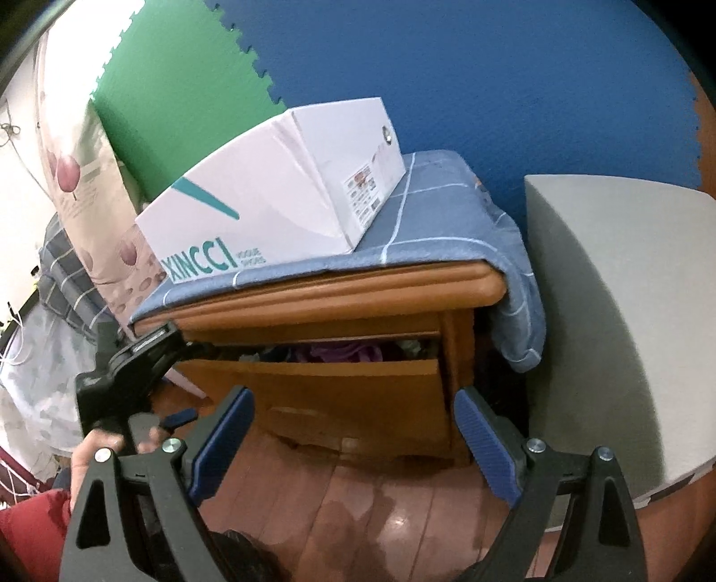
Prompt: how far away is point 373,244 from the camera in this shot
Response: Maybe 199 mm.

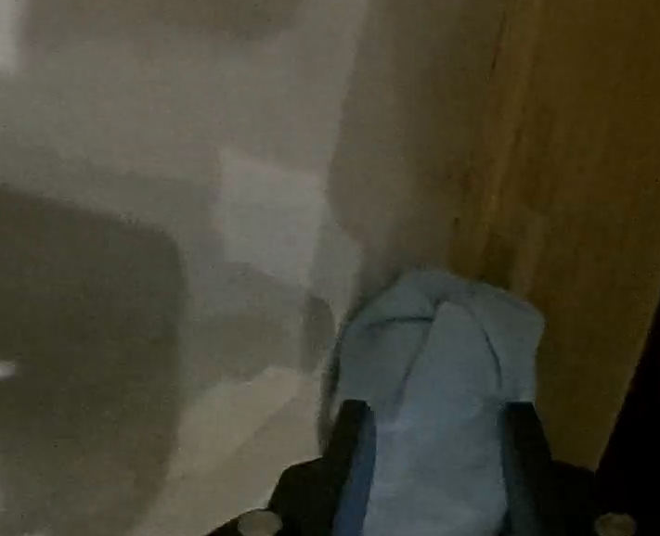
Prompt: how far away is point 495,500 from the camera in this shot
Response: Maybe 126 mm.

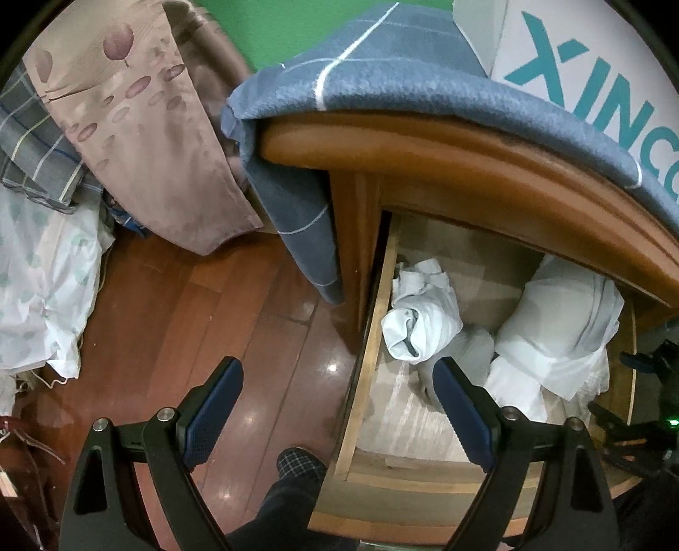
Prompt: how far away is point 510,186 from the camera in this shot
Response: Maybe 74 mm.

